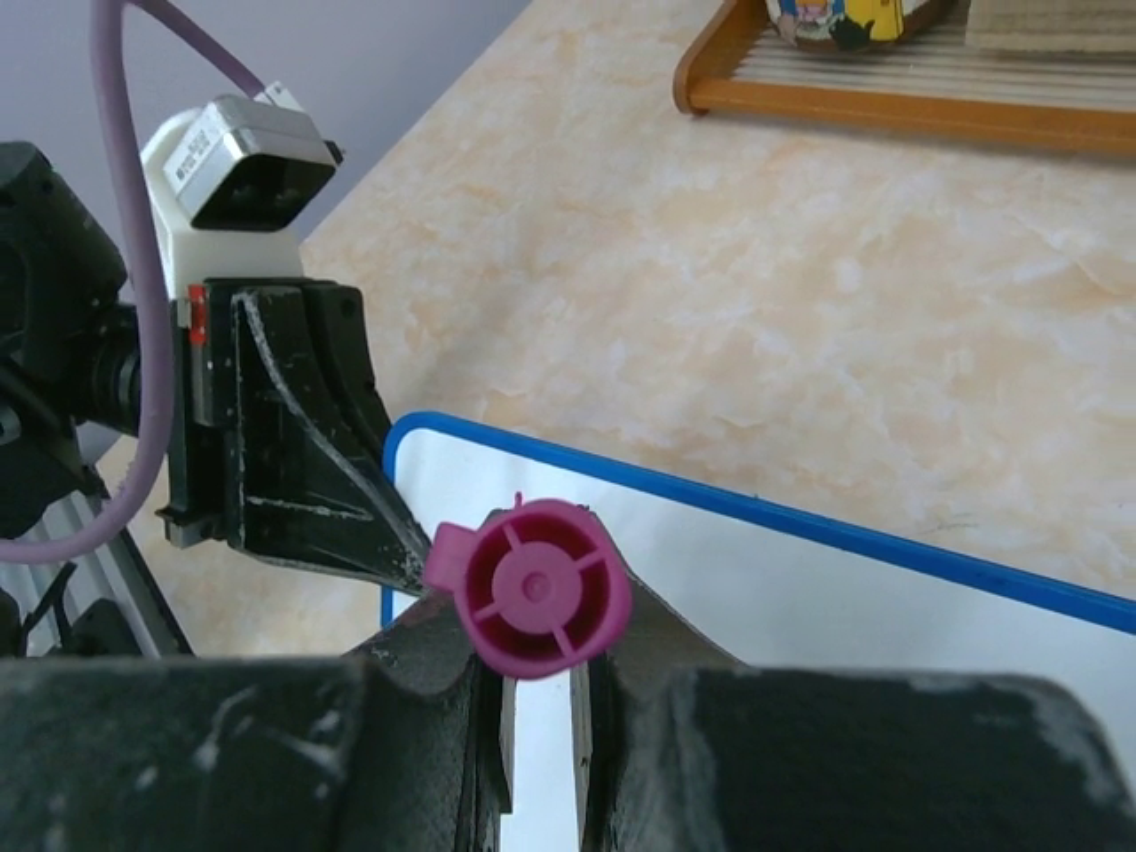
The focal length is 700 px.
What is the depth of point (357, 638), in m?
0.393
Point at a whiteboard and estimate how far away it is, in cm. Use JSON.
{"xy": [858, 599], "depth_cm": 16.3}
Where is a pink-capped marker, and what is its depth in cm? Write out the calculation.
Location: (538, 584)
Opposite edges: (500, 513), (563, 670)
Span in pixels = √((563 - 500)² + (670 - 513)²) = 169 px
Physical span ≈ 1.8 cm
Depth = focal length × physical span / span in pixels = 700 × 1.8 / 169 = 7.5 cm
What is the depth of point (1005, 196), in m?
0.363
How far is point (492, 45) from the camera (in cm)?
67.9
